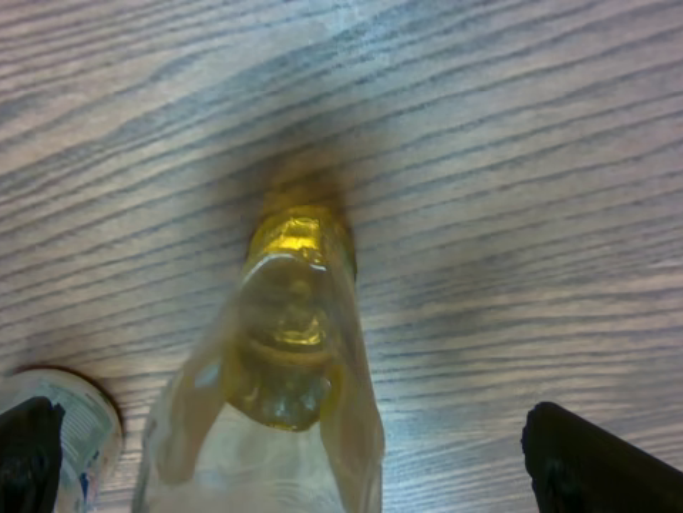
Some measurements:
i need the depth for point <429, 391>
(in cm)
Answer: Roughly 21.6 cm
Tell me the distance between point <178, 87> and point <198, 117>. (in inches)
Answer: Roughly 0.5 in
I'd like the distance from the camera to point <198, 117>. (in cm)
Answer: Roughly 17.8 cm
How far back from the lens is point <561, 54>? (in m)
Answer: Roughly 0.175 m
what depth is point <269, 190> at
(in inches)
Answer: Roughly 7.4 in
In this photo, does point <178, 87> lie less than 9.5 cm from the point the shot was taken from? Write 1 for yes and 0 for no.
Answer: 0
